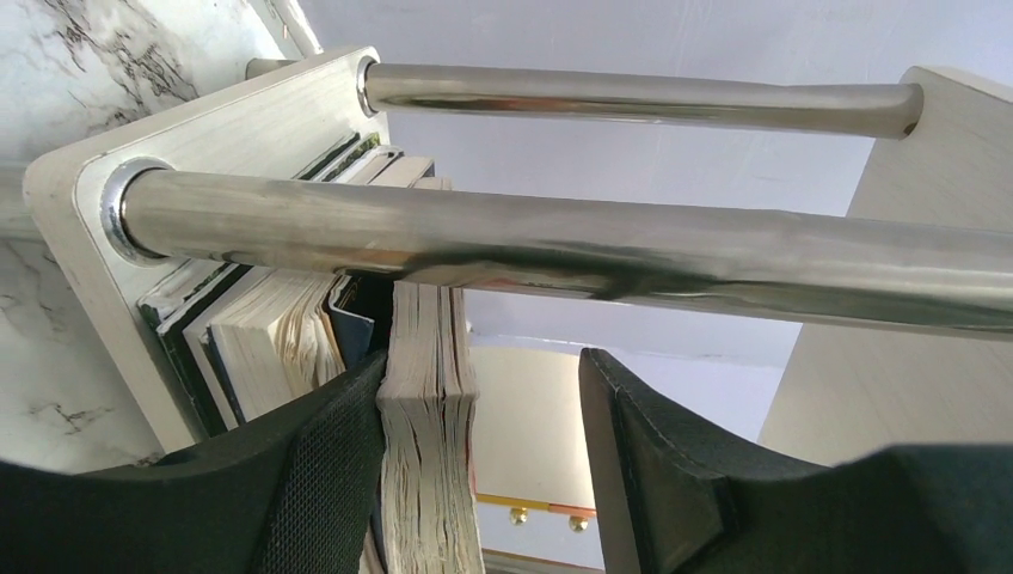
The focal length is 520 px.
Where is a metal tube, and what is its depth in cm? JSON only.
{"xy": [786, 266], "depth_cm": 11.6}
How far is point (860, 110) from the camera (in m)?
0.237
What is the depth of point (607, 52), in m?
0.321
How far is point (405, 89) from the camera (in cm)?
27.0
